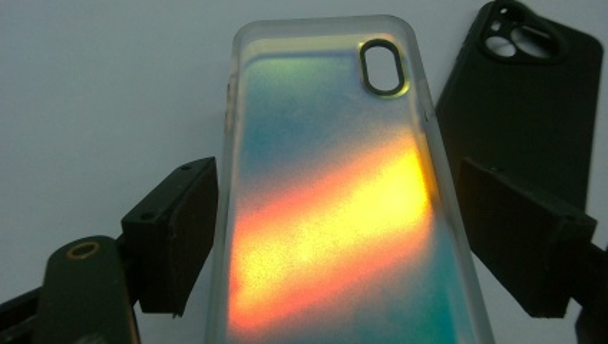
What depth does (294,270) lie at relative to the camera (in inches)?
3.07

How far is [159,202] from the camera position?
0.071 m

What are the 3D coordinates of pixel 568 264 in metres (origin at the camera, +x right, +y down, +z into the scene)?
(0.057, 0.020, 0.067)

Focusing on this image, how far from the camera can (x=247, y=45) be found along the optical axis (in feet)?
0.381

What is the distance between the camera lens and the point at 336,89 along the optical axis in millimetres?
102

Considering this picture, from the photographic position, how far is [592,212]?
5.82 inches

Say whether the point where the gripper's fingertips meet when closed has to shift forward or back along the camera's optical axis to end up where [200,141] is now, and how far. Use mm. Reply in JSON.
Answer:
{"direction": "forward", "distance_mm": 38}

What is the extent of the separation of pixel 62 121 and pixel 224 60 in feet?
0.279

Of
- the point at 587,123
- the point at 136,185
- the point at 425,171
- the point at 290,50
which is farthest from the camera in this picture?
the point at 587,123

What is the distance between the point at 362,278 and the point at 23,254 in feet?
0.425

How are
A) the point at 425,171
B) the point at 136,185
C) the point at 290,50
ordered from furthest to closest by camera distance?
the point at 136,185
the point at 290,50
the point at 425,171

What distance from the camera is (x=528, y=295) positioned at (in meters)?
0.073

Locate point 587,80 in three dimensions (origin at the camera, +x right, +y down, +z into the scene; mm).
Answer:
(160, -52, 175)

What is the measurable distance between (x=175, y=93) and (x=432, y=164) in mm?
132

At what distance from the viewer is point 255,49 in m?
0.115

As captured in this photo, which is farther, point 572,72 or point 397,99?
point 572,72

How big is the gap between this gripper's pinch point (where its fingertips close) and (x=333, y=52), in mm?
46

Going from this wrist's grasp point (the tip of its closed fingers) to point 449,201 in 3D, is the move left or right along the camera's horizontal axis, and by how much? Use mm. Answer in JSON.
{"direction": "right", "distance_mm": 30}

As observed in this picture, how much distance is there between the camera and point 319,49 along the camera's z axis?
114mm

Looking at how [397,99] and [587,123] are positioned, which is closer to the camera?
[397,99]

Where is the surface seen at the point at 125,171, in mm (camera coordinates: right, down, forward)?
(-80, 0, 139)

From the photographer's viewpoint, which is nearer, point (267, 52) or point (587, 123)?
point (267, 52)

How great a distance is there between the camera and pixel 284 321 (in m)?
0.073

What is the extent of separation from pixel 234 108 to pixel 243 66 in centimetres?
2.0

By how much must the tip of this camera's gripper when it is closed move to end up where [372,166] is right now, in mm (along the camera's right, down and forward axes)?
(10, -3, -22)

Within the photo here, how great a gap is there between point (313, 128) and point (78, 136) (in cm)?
11.9

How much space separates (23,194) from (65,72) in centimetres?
7.0
